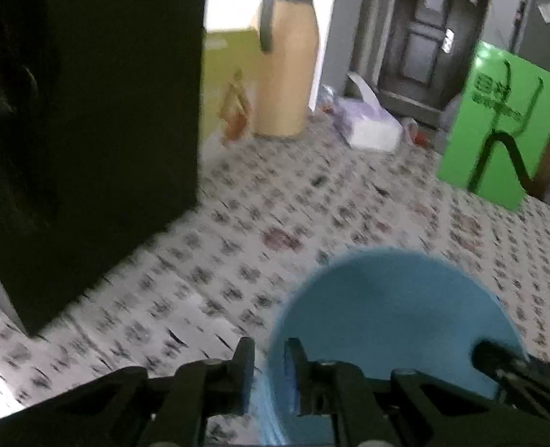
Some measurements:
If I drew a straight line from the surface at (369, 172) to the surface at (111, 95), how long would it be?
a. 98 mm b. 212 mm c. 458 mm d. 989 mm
c
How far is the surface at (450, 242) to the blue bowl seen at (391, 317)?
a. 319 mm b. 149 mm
a
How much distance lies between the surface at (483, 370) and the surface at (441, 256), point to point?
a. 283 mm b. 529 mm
a
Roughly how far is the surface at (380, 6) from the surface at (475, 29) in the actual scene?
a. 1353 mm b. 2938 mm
a
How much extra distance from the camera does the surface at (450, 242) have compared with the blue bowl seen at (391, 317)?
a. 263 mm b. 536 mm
a
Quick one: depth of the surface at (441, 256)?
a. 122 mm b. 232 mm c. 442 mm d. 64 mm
c
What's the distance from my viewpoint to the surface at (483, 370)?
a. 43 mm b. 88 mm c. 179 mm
c
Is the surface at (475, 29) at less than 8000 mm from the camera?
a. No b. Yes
b
